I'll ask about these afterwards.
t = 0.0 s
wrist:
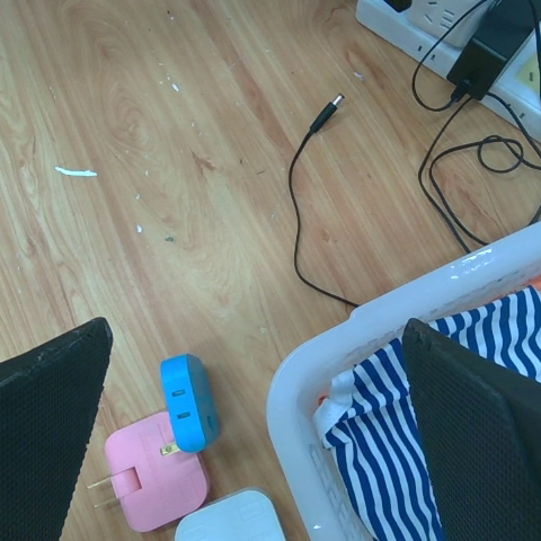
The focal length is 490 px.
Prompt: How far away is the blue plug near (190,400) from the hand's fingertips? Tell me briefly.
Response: 14.1 cm, roughly.

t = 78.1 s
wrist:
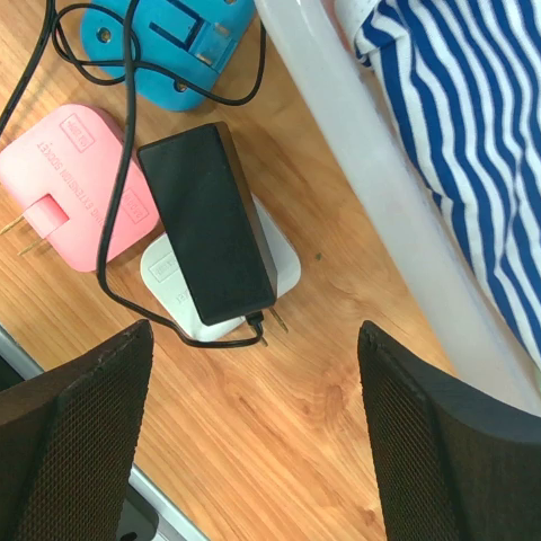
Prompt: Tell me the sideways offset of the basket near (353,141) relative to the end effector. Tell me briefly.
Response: Something like 2.6 cm right.

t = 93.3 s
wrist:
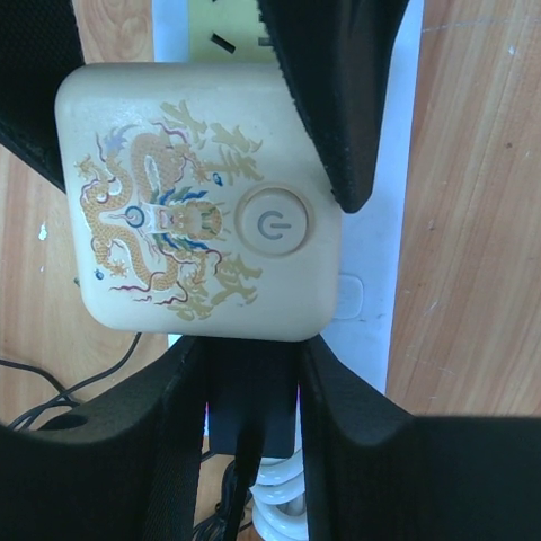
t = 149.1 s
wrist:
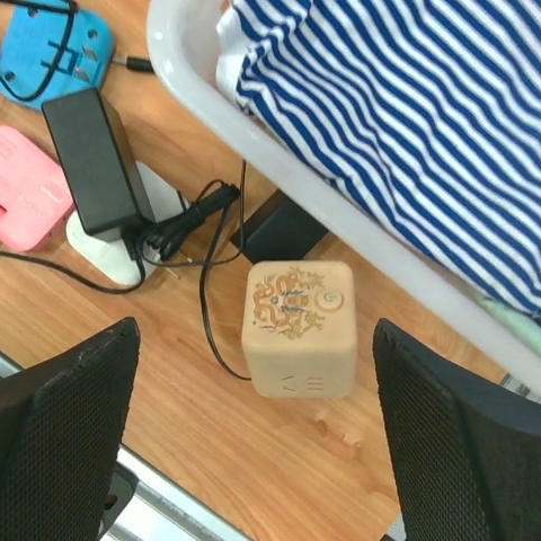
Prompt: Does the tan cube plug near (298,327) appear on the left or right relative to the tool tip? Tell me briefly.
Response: My answer: right.

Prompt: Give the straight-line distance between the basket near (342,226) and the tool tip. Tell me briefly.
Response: Around 7.8 cm to the basket near (342,226).

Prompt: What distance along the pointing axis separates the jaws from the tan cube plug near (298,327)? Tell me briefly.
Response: Estimated 5.3 cm.

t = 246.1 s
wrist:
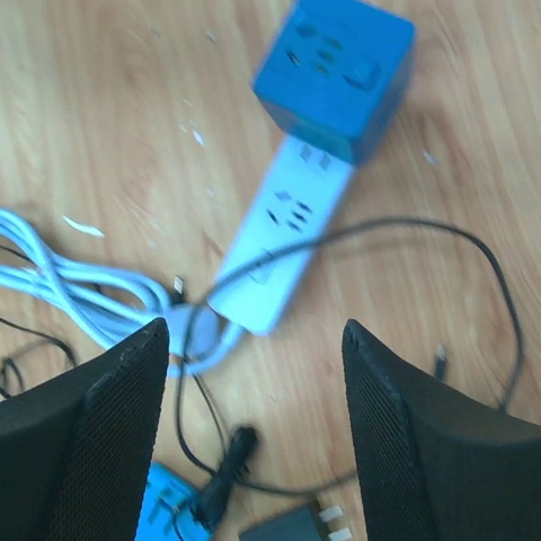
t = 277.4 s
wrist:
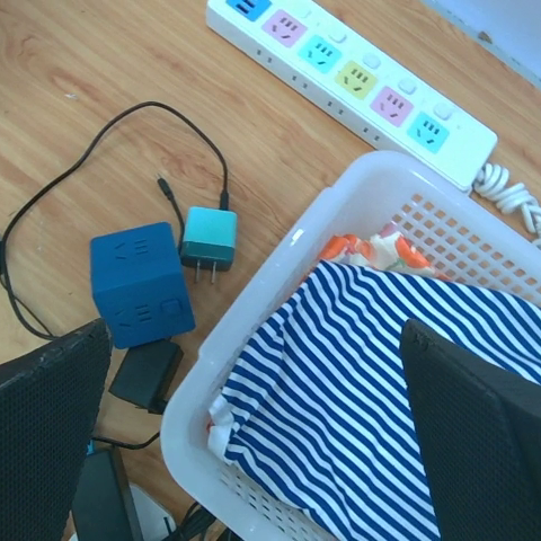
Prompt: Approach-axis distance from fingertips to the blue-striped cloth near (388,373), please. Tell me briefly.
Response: Close to 9.1 cm.

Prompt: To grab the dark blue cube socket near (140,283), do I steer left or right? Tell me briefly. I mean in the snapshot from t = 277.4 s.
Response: Left, as far as I can tell.

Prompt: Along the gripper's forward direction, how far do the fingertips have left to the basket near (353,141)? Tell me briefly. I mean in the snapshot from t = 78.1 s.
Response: Around 2.3 cm forward.

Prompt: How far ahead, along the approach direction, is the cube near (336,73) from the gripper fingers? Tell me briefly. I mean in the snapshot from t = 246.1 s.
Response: 13.0 cm.

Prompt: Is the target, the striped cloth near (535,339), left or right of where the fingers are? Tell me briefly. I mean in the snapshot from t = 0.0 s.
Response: My answer: right.

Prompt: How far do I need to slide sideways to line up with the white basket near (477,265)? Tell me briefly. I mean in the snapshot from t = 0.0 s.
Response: About 11.1 cm right, I think.

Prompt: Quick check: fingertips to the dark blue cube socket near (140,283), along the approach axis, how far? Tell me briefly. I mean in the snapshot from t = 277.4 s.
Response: Approx. 11.1 cm.

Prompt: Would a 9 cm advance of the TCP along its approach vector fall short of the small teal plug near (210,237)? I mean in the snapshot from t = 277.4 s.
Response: yes

